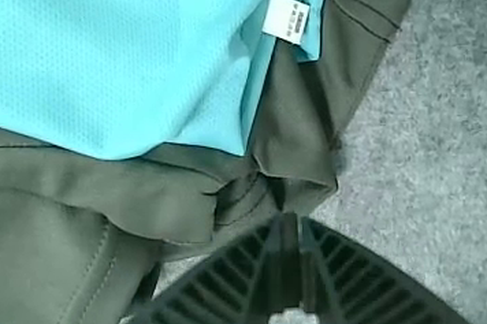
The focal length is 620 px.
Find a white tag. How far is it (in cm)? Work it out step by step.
Location: (286, 19)
Endpoints: (267, 11), (304, 25)
Apparent size = √((304 − 267)² + (25 − 11)²) = 40 px
Real size ≈ 1.3 cm
Distance from the camera = focal length × real size / apparent size = 620 × 1.3 / 40 = 20.1 cm
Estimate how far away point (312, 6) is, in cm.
19.8
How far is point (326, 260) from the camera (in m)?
0.11
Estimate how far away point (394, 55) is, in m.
0.22
